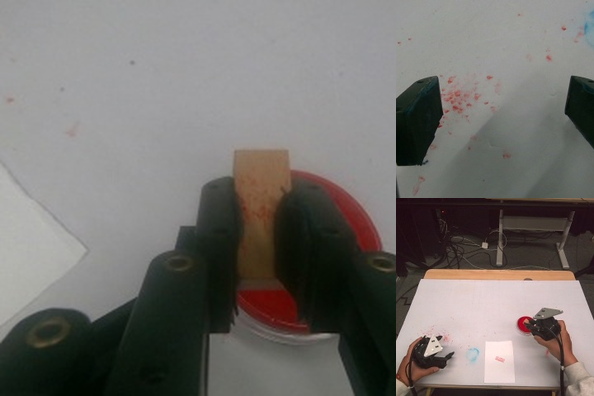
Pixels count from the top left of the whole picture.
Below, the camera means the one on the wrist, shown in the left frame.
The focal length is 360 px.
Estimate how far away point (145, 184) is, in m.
0.181
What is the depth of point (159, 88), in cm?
21.6
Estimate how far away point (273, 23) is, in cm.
26.0
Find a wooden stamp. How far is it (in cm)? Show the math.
Position in the image: (261, 217)
Endpoints: (262, 151), (262, 289)
Size in pixels = 289 - 151 = 138 px
Real size ≈ 3.7 cm
Depth = focal length · real size / size in pixels = 360 · 3.7 / 138 = 9.7 cm
